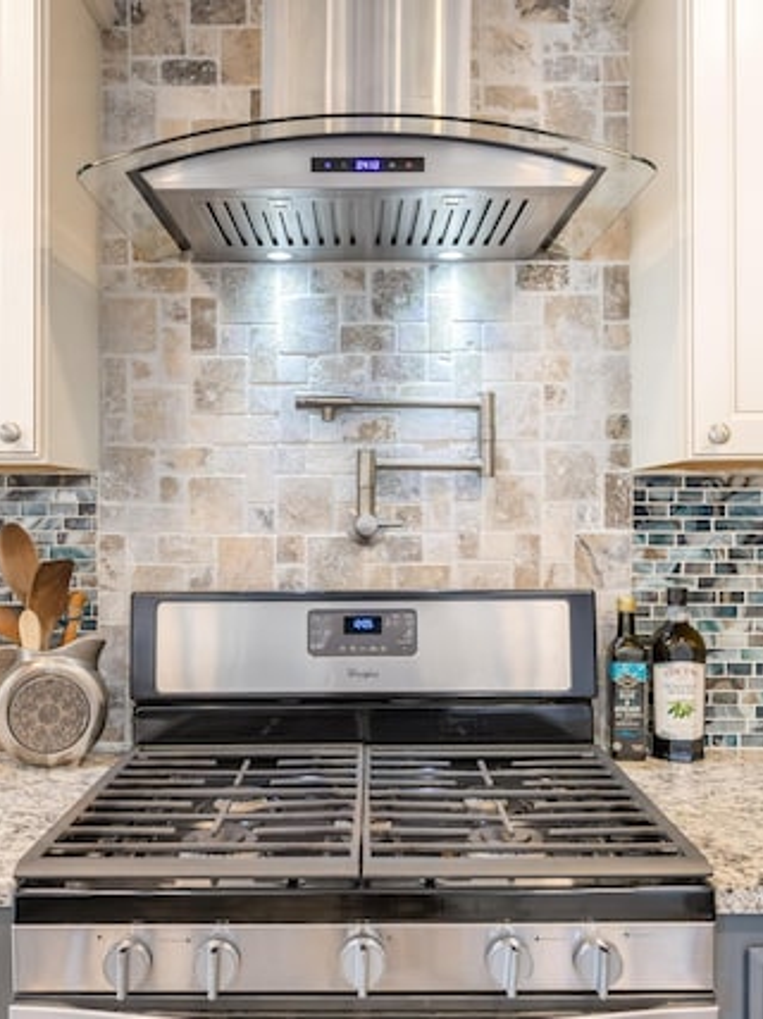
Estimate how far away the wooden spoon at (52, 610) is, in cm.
171.8
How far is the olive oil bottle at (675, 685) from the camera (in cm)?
172.7
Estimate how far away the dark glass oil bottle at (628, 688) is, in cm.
173.1
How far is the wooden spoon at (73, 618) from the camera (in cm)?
176.5
